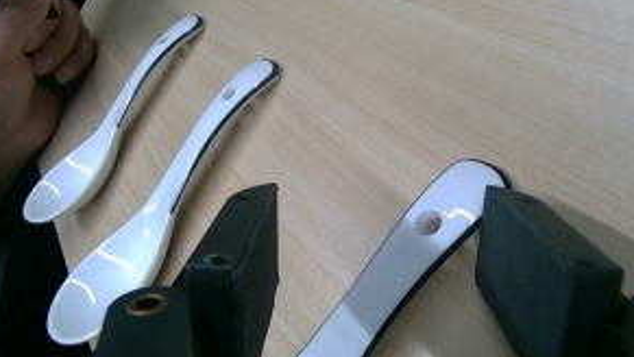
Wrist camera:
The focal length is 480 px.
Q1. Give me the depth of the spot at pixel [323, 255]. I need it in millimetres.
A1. Approx. 140 millimeters.

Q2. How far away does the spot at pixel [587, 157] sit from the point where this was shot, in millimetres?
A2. Approx. 101 millimeters.

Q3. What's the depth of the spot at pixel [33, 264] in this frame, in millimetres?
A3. Approx. 324 millimeters.

